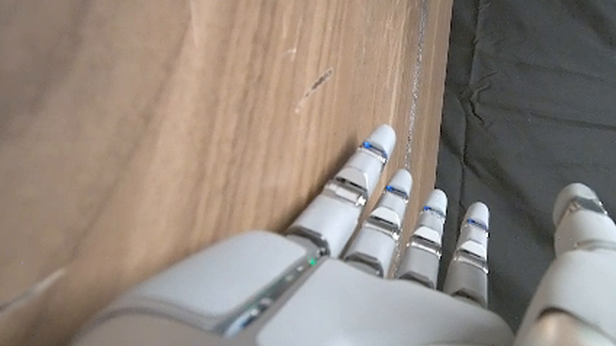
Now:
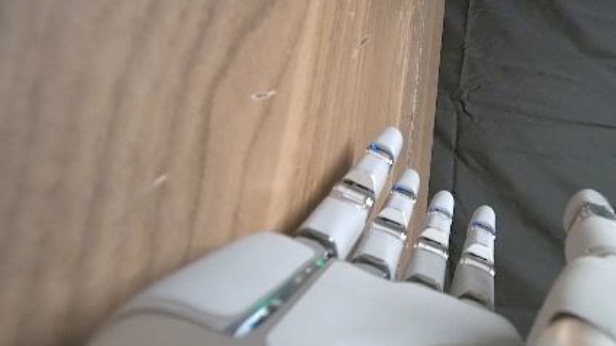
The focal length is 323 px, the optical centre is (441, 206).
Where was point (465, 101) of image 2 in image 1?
[475, 102]
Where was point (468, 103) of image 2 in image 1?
[478, 105]
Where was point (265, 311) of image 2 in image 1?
moved
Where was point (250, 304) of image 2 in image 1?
moved
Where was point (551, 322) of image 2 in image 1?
on the gripper
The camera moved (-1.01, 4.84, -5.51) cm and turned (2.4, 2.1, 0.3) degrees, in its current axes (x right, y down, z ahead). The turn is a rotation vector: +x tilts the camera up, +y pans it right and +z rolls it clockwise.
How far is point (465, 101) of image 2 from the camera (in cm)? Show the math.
Same point in image 1: (475, 102)
Lens distortion: small, but non-square pixels can throw off triangulation
Depth ≈ 72.5 cm
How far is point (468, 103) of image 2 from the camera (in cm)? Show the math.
Same point in image 1: (478, 105)
Lens distortion: small, but non-square pixels can throw off triangulation
Depth ≈ 72.3 cm
